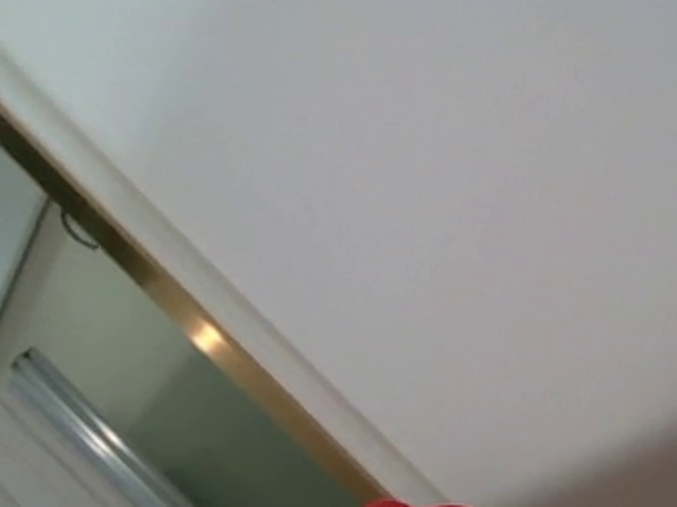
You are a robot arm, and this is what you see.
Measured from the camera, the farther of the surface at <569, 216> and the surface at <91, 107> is the surface at <91, 107>.
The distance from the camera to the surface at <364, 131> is 69.9 cm.
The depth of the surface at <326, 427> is 89.3 cm.
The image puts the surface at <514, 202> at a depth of 65.5 cm.
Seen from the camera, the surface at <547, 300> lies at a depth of 68.4 cm.
